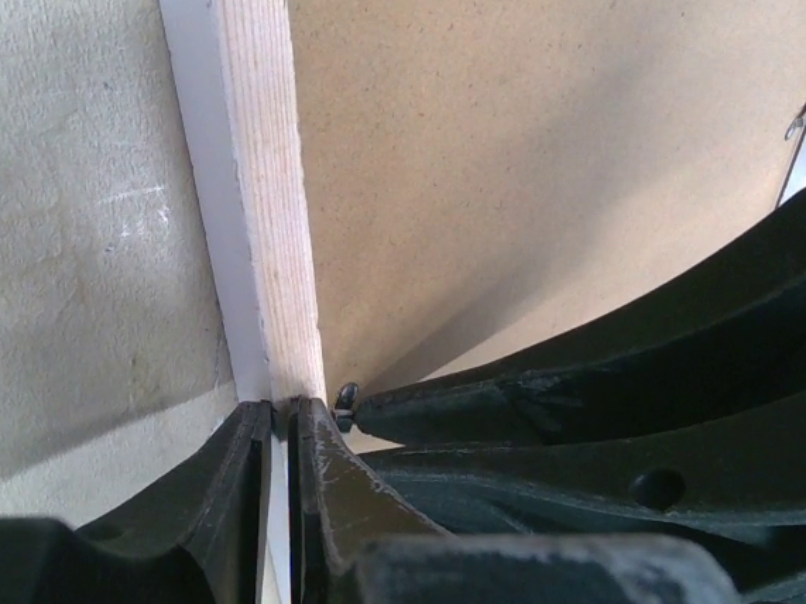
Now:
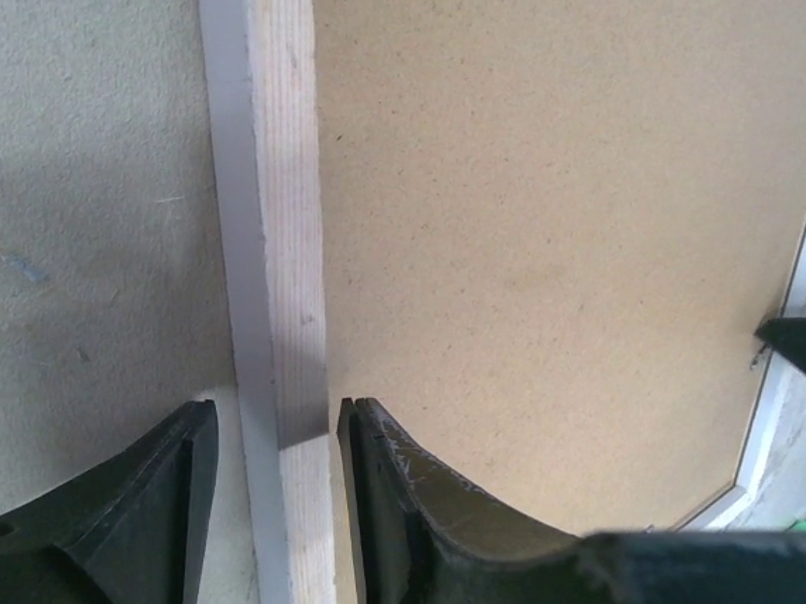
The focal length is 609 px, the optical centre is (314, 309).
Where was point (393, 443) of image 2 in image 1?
on the gripper
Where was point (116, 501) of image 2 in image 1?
on the gripper
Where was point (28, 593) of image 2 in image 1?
on the gripper
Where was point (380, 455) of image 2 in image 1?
on the gripper
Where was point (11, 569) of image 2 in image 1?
on the gripper
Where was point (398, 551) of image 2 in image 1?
on the gripper
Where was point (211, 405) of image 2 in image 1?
on the gripper
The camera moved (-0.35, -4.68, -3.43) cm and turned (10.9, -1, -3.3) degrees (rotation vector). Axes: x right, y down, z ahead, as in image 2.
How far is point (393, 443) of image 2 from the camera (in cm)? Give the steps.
In image 1: it moves with the camera, so can't triangulate
Depth by eye ≈ 10.9 cm
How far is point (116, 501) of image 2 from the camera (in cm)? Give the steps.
In image 1: it moves with the camera, so can't triangulate
Depth by eye ≈ 8.3 cm
